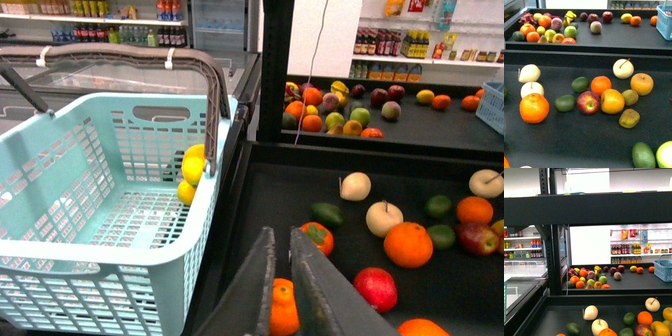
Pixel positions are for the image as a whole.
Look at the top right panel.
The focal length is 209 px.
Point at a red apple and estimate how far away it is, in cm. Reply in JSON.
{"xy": [589, 102], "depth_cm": 70.4}
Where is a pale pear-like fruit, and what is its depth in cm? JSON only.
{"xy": [529, 72], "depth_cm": 86.4}
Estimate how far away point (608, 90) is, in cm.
73.5
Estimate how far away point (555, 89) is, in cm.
85.7
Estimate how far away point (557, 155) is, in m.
0.59
